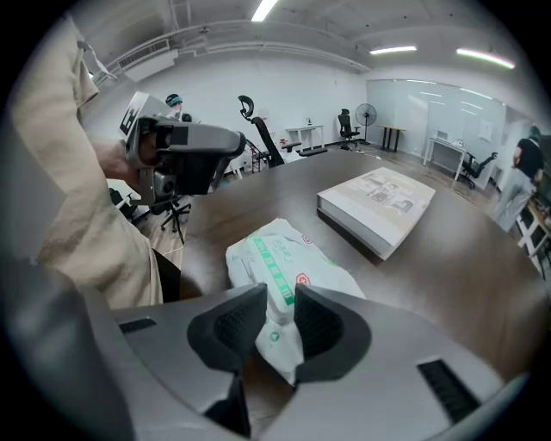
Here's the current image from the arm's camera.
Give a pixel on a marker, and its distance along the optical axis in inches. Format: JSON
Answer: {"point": null, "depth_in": null}
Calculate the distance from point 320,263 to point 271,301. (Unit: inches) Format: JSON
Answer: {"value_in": 2.8}
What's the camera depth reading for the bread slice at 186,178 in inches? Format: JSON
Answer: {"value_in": null}
